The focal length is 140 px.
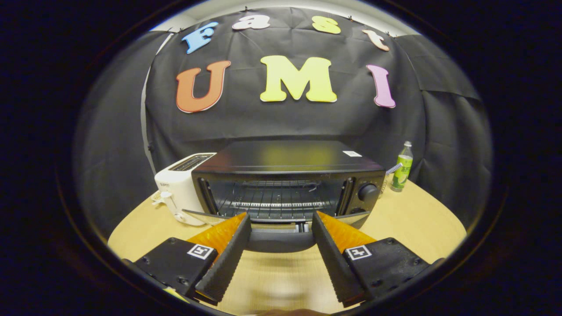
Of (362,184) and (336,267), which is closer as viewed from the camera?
(336,267)

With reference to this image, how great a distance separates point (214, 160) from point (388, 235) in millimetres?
391

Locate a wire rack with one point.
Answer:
[276,204]

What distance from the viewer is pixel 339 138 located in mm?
588

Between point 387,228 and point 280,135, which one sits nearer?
point 387,228

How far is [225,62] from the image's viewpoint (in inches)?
17.74

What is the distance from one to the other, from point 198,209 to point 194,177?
126 millimetres

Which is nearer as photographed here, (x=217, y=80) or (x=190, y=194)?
(x=190, y=194)

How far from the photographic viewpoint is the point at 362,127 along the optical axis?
1.884 ft

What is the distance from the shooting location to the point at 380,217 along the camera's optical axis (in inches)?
10.55

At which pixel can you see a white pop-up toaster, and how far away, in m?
[178, 188], 0.227 m

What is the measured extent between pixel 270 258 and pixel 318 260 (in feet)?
0.28

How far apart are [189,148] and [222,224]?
2.008 feet

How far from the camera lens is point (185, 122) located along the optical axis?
52.6 cm

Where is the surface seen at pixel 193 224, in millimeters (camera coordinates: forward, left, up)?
(258, 212, -164)

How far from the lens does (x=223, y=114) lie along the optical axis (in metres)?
0.53

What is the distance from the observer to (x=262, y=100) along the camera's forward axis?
528 millimetres

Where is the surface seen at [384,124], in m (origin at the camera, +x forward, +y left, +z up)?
(0.572, -0.503, 0.225)

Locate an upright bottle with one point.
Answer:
(402, 169)

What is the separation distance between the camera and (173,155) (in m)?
0.57

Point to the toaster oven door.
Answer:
(281, 239)

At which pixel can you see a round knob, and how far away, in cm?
(368, 192), 18.5 cm
